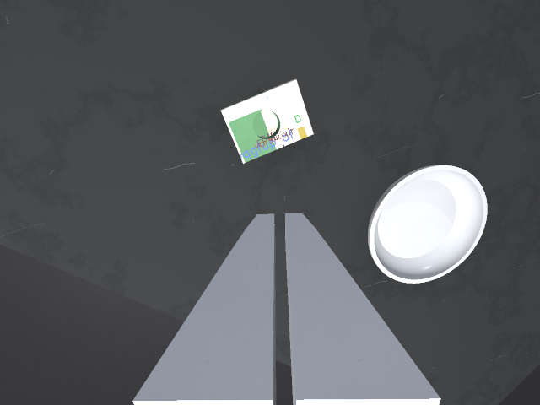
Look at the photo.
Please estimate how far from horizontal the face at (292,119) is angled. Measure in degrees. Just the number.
0
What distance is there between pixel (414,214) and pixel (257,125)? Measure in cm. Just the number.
21.0
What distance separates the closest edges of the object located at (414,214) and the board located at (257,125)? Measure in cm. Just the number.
10.1
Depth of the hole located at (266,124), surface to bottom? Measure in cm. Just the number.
1.3
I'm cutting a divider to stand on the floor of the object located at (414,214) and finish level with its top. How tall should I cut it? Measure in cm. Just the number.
2.2
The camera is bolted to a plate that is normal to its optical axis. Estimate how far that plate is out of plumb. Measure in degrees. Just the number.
68
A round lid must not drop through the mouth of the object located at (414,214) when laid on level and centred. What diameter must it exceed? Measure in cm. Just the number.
13.2
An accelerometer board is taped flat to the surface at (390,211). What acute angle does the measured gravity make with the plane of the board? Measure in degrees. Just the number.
90
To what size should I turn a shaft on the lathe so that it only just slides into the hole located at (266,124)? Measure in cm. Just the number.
2.6
